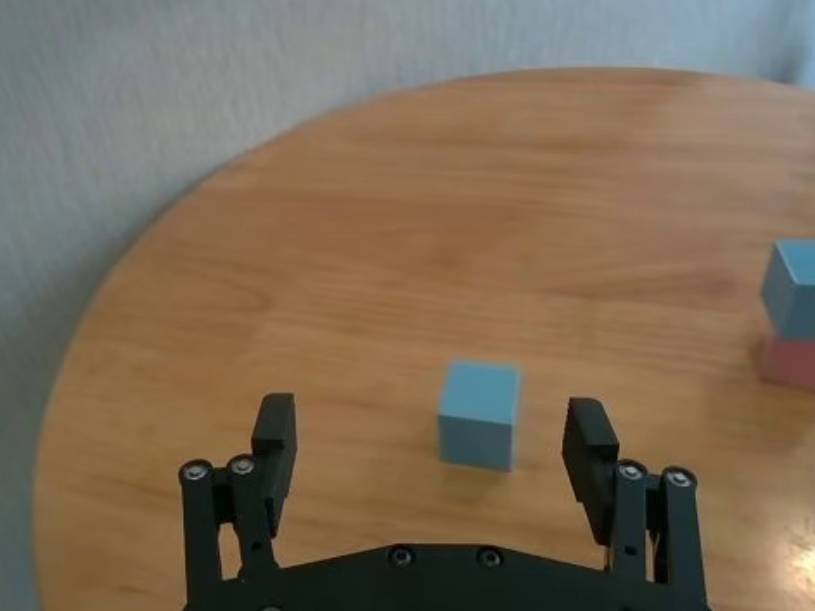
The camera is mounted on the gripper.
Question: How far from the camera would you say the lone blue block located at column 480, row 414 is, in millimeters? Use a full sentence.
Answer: Seen from the camera, the lone blue block located at column 480, row 414 lies at a depth of 263 mm.

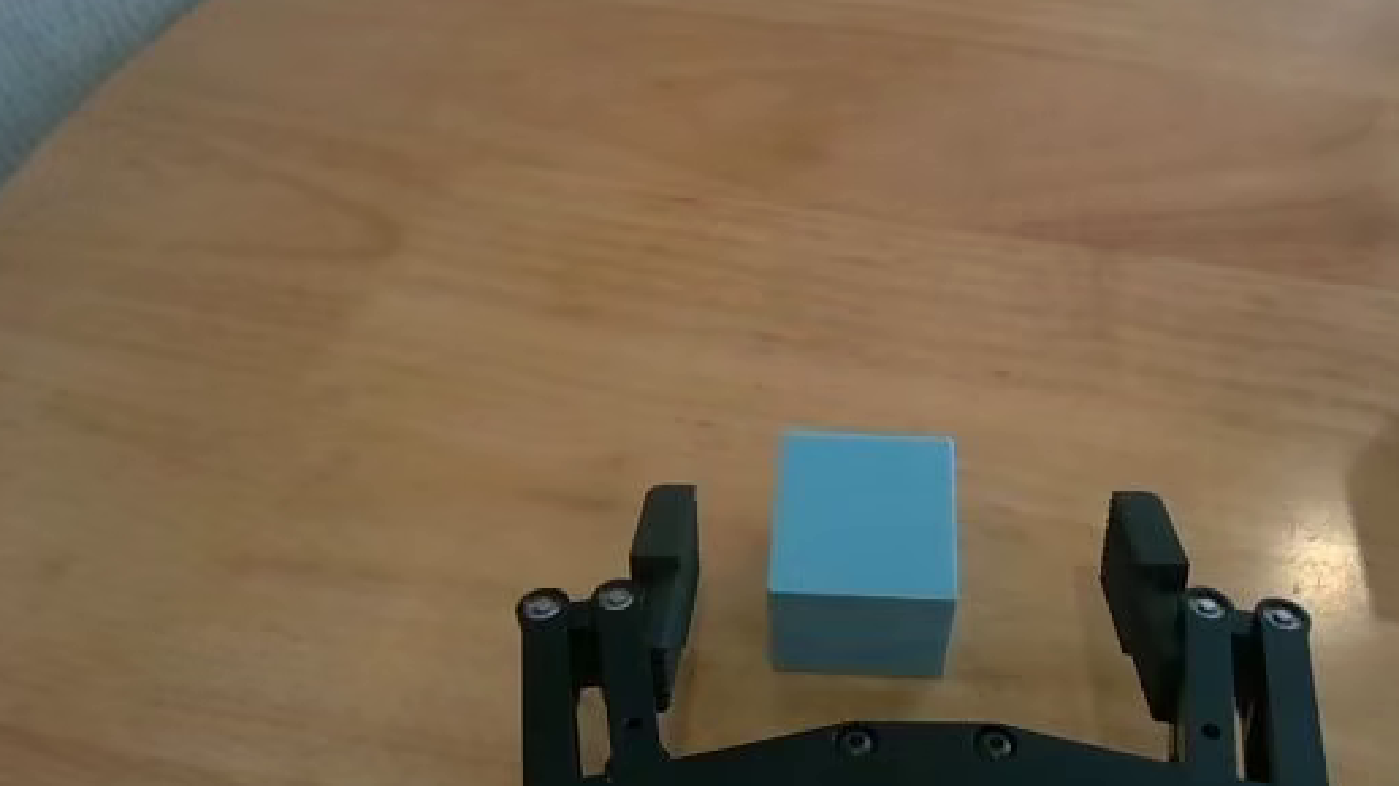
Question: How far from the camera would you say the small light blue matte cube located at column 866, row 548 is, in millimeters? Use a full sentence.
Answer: Seen from the camera, the small light blue matte cube located at column 866, row 548 lies at a depth of 169 mm.

